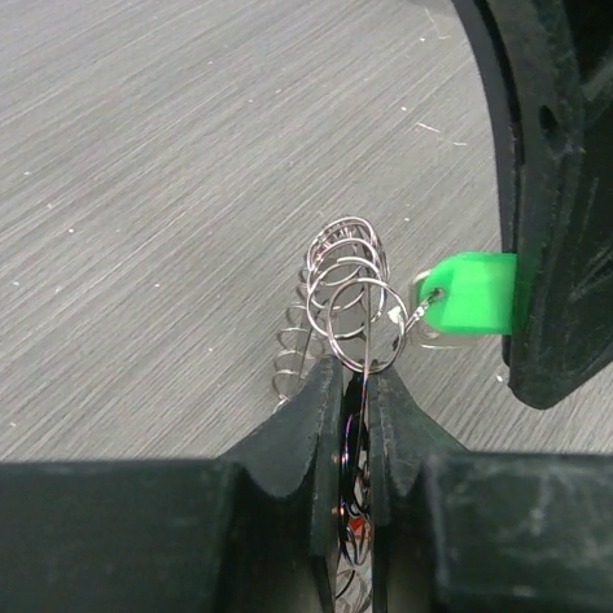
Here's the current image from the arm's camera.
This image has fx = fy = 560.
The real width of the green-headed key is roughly 0.02 m.
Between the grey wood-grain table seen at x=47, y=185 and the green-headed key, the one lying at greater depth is the grey wood-grain table.
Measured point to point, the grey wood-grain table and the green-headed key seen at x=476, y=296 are 0.32 m apart.
